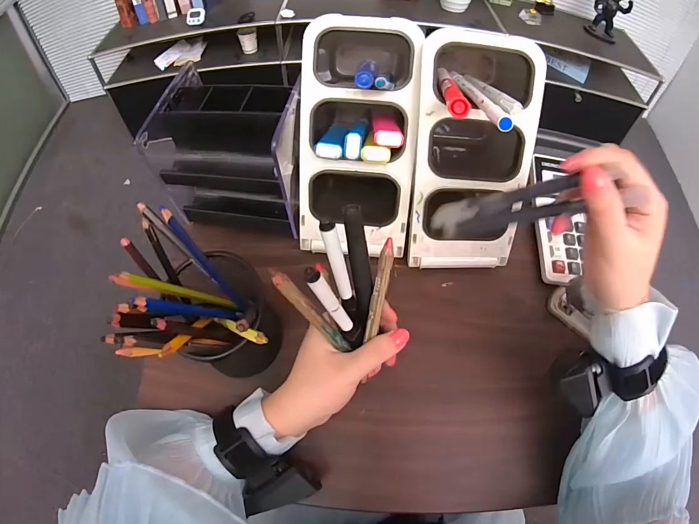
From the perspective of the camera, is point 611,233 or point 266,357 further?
point 266,357

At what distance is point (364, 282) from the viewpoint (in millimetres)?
273

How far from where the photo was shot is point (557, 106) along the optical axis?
6.369 ft

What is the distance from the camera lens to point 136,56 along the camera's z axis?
46.86 inches

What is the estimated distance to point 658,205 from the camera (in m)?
0.168

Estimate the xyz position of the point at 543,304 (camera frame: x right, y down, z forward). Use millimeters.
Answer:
(213, 47, 379)

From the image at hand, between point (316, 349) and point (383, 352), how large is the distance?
5.1 centimetres

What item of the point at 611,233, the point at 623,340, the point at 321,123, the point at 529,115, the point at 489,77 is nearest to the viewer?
the point at 611,233

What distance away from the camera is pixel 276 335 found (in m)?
0.358

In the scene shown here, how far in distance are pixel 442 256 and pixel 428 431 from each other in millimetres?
171

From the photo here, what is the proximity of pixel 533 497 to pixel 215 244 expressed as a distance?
43.4 cm

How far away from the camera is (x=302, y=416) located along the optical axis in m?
0.271

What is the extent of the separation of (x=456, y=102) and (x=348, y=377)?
21.4cm

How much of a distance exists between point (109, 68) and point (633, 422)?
1809mm

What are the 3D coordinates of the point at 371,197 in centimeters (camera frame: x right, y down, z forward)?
(2.3, -6.8, 40.0)

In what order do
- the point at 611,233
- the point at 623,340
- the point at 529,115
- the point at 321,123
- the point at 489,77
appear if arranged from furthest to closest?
the point at 321,123
the point at 489,77
the point at 529,115
the point at 623,340
the point at 611,233

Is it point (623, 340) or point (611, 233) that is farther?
point (623, 340)

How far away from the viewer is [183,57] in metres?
1.127

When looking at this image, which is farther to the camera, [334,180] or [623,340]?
[334,180]

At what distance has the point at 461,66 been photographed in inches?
13.86

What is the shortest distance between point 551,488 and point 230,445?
302 mm

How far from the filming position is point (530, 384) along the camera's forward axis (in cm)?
33.8

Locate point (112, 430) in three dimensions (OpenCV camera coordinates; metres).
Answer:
(-0.209, 0.147, 0.265)
